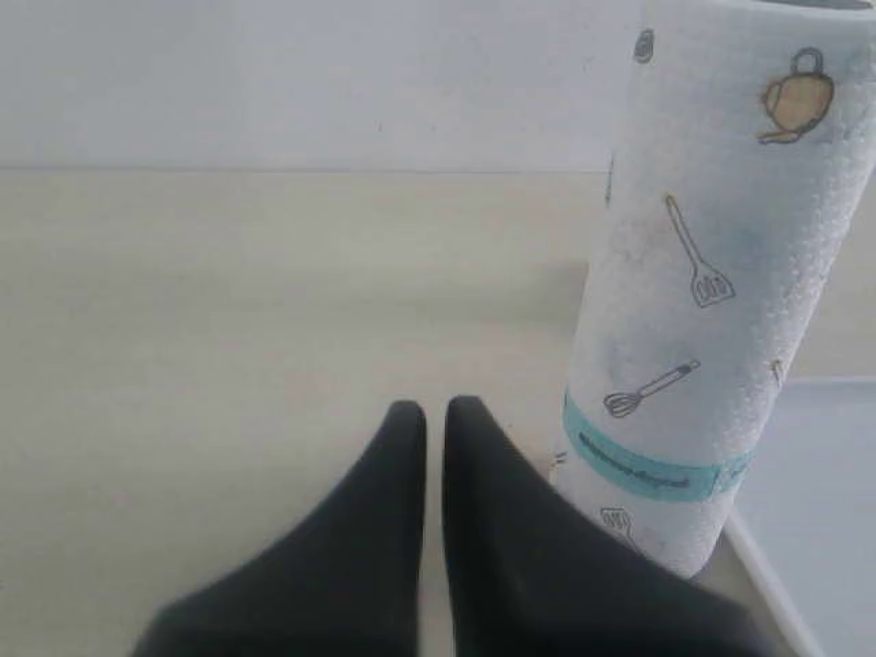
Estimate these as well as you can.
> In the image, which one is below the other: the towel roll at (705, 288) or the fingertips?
The fingertips
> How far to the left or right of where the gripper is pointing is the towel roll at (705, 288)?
84 millimeters right
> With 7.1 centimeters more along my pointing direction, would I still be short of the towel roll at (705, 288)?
Yes
